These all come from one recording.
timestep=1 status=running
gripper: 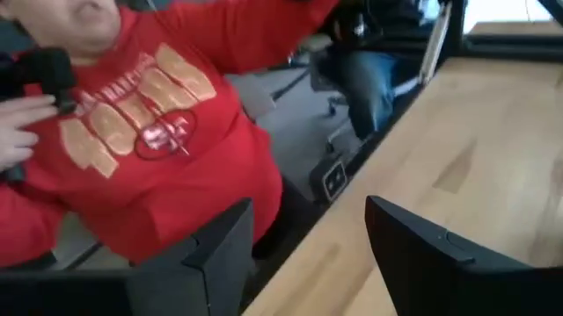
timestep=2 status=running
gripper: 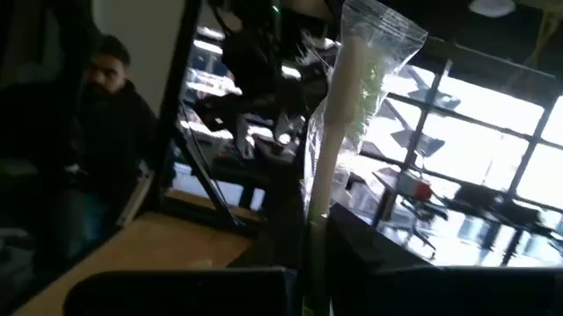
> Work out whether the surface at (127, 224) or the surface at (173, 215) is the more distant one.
the surface at (173, 215)
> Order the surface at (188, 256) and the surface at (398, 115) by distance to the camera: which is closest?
the surface at (188, 256)
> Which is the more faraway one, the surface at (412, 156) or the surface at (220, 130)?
the surface at (412, 156)
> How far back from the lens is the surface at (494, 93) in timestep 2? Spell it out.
three hundred fifty-eight centimetres
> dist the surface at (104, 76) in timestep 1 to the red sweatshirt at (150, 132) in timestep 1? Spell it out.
ten centimetres
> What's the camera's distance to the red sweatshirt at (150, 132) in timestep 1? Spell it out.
forty-three centimetres
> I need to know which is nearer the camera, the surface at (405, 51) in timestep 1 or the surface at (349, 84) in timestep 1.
the surface at (405, 51) in timestep 1
